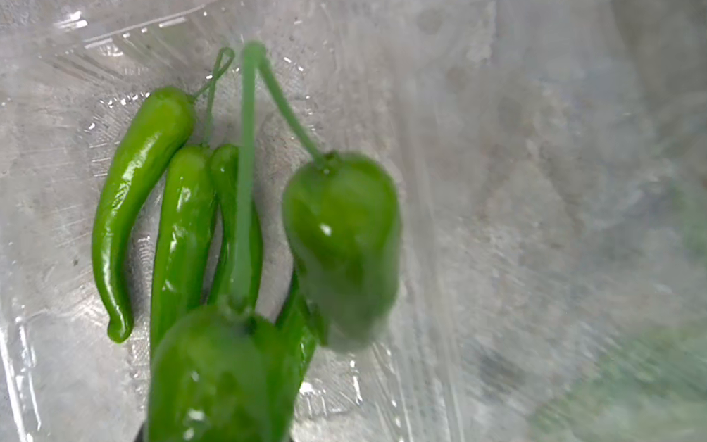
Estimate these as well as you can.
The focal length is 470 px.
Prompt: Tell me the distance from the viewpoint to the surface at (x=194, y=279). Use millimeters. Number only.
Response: 174

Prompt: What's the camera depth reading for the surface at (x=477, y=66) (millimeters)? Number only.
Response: 190

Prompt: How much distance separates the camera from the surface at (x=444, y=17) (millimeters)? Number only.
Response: 187

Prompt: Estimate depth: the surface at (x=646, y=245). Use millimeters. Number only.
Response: 205

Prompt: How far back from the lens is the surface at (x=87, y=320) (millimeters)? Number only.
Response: 193

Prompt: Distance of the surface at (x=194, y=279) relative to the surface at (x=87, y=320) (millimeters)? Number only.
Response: 64

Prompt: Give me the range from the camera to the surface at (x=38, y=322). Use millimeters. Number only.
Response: 192

